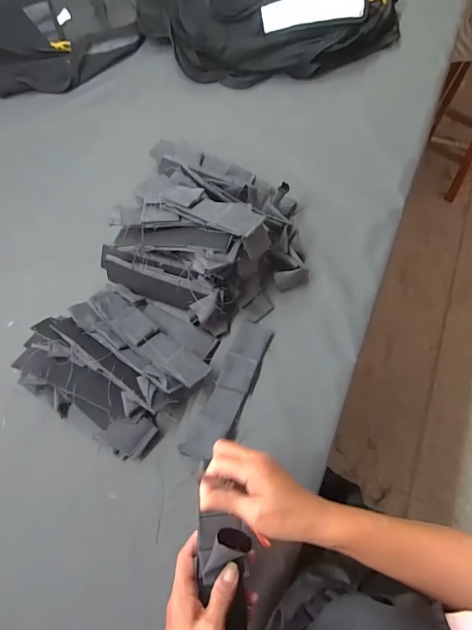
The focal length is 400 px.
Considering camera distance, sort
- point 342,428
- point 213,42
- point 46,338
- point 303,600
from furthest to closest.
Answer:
point 342,428, point 213,42, point 46,338, point 303,600

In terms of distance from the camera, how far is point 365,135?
2.519 feet

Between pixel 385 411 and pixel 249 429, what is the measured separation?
94.9cm

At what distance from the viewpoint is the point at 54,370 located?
542mm

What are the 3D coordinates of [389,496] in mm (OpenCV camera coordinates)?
(473, 556, 1222)

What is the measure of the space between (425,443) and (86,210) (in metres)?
1.19

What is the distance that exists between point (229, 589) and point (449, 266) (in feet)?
5.00

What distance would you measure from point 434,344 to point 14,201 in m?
1.34

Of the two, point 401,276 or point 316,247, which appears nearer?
point 316,247

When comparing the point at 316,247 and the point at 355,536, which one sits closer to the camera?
the point at 355,536

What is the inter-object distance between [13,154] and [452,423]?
4.537ft

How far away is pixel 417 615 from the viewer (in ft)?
0.85

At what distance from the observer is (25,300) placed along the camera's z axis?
0.78 m

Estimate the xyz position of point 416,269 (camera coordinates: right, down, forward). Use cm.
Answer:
(71.3, -18.0, 156.7)

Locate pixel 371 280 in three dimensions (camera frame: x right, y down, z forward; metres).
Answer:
(0.206, -0.052, 0.605)

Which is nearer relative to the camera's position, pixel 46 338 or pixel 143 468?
pixel 143 468

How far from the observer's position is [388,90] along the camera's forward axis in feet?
2.69

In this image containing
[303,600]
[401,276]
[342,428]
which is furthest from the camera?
[401,276]

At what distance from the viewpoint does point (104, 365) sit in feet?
1.73

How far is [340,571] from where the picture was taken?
0.46 metres

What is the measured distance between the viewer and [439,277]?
1.54m

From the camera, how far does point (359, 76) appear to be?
2.794ft

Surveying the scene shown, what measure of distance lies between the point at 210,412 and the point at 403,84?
78.1 cm
